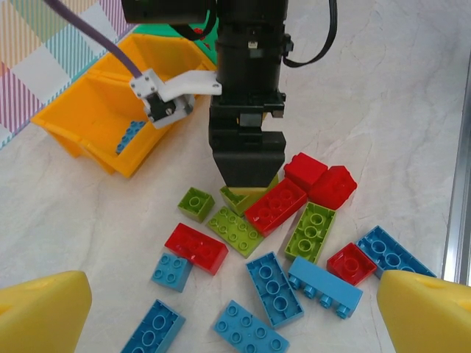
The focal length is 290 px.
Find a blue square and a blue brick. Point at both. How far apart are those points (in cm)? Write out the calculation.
Blue square: at (172, 271), depth ≈ 30.7 cm
Blue brick: at (280, 301), depth ≈ 26.8 cm
Offset in the image plane ≈ 11.0 cm
Depth offset = 30.7 - 26.8 = 3.9 cm
Total distance = √(offset in the image plane² + depth offset²) = √(11.0² + 3.9²) = 11.7 cm
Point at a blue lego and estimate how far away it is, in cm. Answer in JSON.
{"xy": [152, 337], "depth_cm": 27.7}
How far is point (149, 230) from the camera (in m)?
0.366
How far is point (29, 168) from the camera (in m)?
0.491
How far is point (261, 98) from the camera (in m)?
0.234
